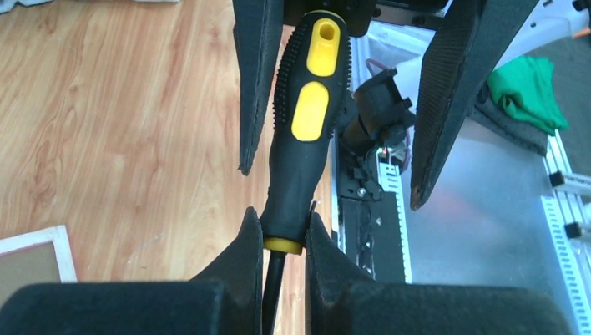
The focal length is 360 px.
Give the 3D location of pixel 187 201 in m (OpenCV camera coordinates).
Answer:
(-0.138, 0.044, 0.459)

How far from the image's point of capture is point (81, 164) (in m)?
0.43

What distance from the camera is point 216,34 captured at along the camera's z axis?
0.59m

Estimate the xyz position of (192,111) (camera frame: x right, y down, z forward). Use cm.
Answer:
(-14.8, -8.0, 51.4)

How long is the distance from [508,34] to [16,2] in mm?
597

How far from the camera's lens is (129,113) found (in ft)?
1.57

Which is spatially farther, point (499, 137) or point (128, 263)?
point (499, 137)

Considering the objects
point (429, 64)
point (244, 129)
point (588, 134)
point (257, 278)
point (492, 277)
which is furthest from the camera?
point (588, 134)

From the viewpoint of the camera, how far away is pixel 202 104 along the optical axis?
52.4cm

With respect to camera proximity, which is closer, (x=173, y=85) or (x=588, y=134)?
(x=173, y=85)

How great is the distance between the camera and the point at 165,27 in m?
0.56

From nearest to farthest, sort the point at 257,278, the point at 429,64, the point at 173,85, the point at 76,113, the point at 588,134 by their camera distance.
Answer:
the point at 257,278, the point at 429,64, the point at 76,113, the point at 173,85, the point at 588,134

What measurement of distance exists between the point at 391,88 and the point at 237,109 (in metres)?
0.23

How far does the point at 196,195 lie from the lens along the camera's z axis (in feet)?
1.53

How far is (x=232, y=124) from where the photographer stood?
52.9cm

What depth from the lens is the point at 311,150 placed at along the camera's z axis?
5.30 inches

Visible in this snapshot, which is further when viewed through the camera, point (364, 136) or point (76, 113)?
point (364, 136)

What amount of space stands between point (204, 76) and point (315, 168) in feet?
1.50

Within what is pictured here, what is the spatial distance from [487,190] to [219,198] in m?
0.50

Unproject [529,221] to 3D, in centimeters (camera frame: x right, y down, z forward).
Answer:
(44.2, 10.3, 68.1)

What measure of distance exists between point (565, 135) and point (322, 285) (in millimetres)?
2918

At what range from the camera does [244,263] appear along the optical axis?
87 mm

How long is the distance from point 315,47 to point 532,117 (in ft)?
2.46
